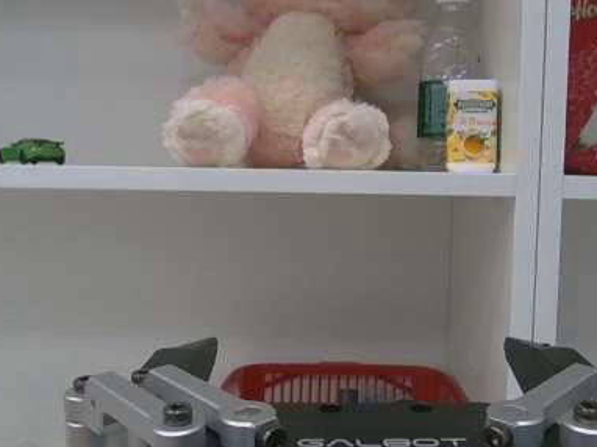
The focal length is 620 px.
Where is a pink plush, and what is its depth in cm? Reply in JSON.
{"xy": [319, 28], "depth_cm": 60.1}
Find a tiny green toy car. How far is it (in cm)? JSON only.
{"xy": [32, 149], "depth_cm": 57.0}
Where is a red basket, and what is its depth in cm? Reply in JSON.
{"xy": [330, 380], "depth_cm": 73.0}
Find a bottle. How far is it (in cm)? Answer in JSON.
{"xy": [450, 58], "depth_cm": 58.2}
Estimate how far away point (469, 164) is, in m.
0.532
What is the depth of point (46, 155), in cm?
57.3
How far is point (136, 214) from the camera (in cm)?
72.8
